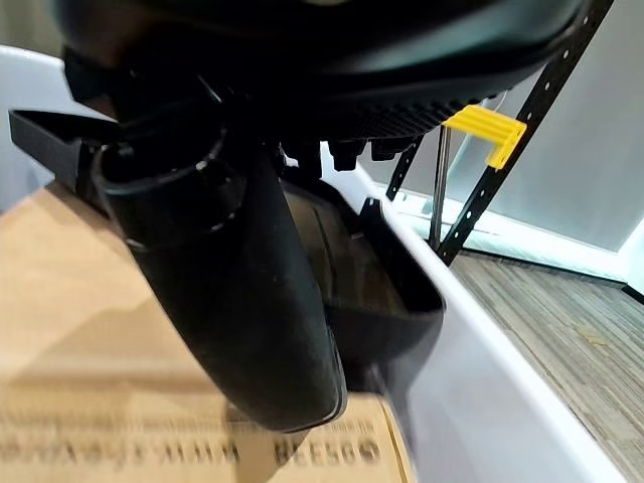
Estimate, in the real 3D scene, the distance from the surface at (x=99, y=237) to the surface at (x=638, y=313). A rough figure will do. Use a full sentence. The surface at (x=638, y=313) lies at a distance from the surface at (x=99, y=237) of about 205 cm.
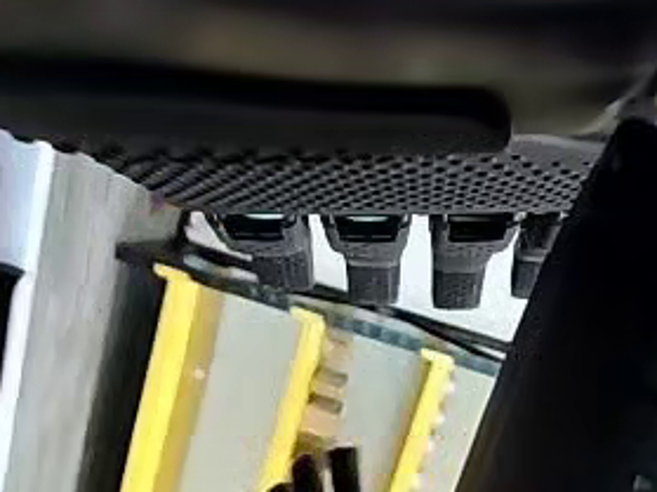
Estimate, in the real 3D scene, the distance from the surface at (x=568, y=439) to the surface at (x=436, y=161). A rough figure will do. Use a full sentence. The surface at (x=436, y=161) lies at a distance from the surface at (x=568, y=439) of about 3 cm.
